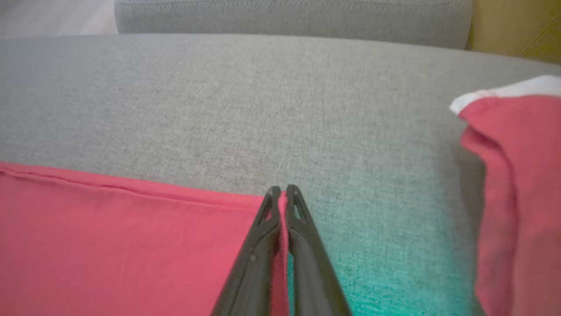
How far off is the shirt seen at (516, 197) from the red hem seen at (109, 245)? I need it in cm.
15.8 cm
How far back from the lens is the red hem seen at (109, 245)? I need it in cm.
9.8 cm
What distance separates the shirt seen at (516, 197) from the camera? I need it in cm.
6.3 cm
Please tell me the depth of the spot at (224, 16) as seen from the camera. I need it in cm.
28.7 cm
